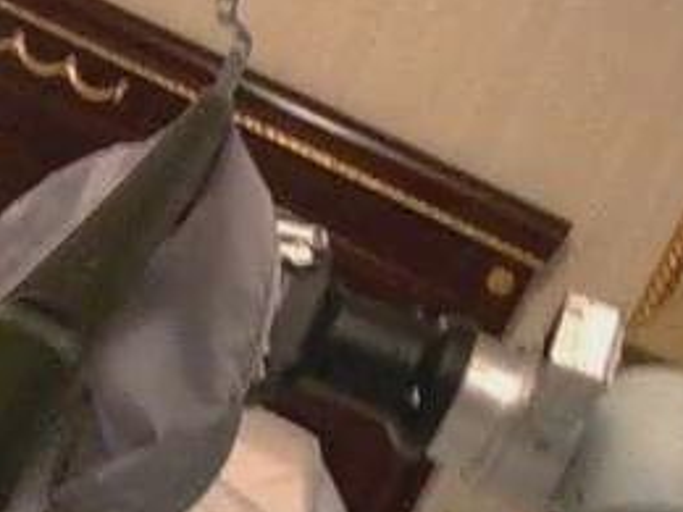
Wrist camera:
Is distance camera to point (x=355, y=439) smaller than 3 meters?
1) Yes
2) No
1
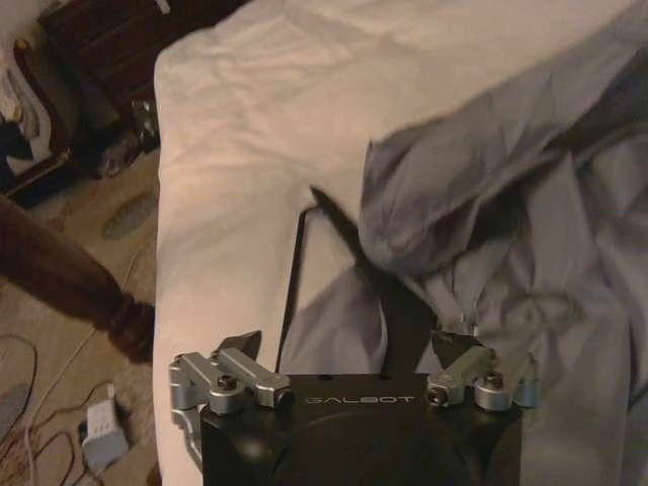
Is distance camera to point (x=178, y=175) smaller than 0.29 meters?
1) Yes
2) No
2
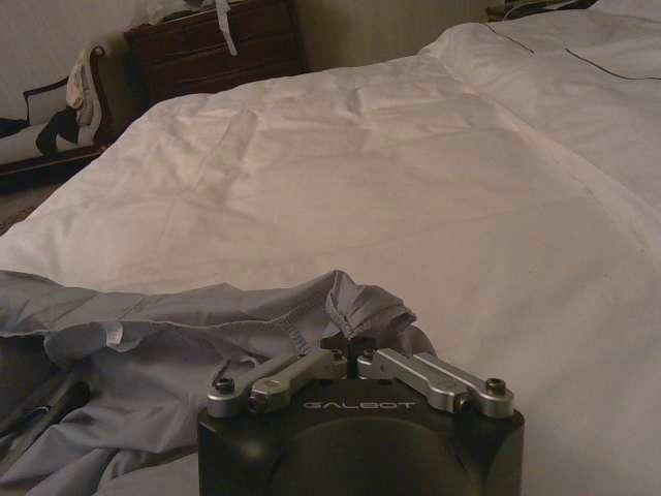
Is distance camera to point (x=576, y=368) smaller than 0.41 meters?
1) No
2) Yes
2
